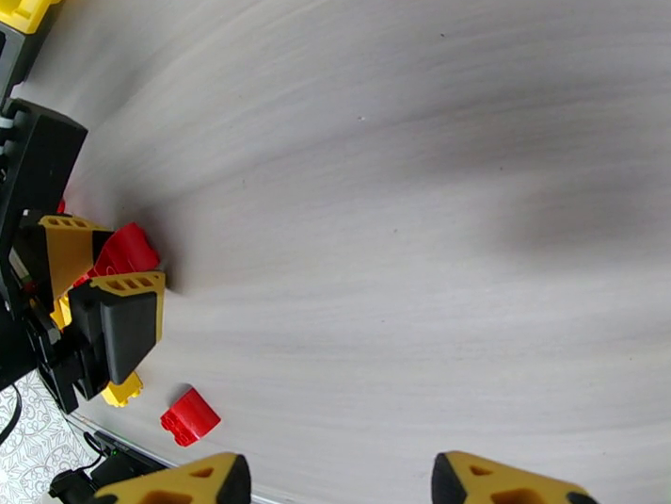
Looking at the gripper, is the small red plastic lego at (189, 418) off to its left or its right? left
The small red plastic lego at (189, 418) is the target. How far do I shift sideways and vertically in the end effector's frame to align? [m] 0.114 to the left and 0.120 down
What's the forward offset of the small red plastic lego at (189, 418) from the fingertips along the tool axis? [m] 0.121
